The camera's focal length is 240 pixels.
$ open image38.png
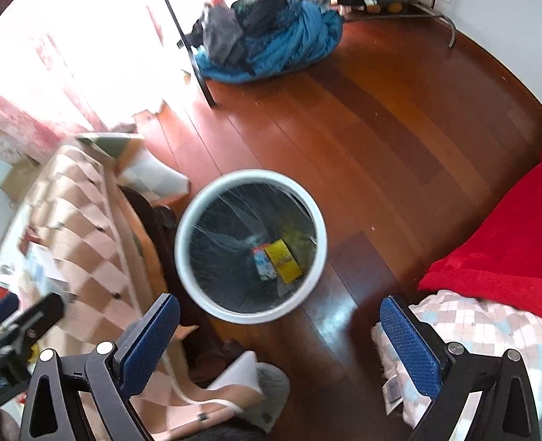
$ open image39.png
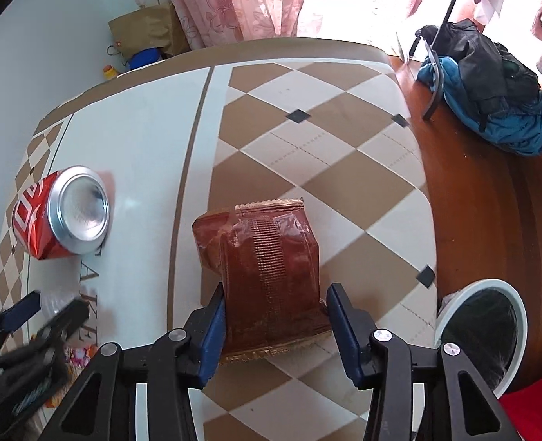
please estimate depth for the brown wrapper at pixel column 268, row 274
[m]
about 0.107 metres
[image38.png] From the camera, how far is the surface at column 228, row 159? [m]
about 0.759 metres
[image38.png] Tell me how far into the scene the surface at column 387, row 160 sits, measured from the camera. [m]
about 0.656 metres
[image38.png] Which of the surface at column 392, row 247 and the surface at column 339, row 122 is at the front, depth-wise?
the surface at column 392, row 247
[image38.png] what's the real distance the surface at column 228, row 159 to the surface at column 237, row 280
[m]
about 0.406 metres
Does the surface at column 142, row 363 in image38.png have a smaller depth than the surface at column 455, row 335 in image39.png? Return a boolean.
true
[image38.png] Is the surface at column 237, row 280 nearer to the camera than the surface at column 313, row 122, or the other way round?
the surface at column 237, row 280
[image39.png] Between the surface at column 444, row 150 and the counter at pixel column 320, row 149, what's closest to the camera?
the counter at pixel column 320, row 149
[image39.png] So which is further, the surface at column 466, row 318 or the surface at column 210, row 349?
the surface at column 466, row 318
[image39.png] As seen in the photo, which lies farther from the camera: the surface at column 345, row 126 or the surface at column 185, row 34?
the surface at column 185, row 34
